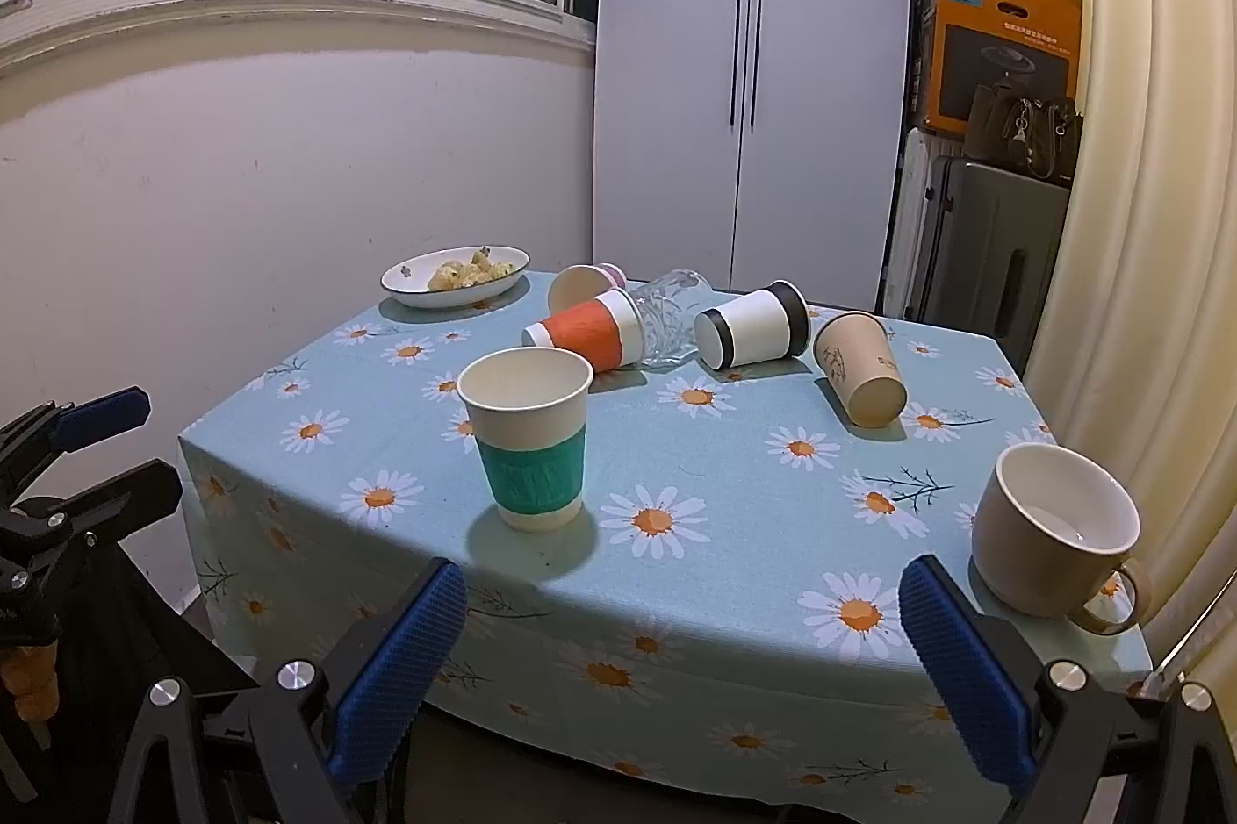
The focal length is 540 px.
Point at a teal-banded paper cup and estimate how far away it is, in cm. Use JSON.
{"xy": [542, 421], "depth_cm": 26.0}
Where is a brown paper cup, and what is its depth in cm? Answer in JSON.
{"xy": [849, 350], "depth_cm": 41.8}
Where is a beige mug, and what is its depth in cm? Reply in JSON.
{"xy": [1048, 555], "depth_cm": 21.6}
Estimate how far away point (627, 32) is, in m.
1.425
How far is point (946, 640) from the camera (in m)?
0.085
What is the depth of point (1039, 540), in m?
0.218
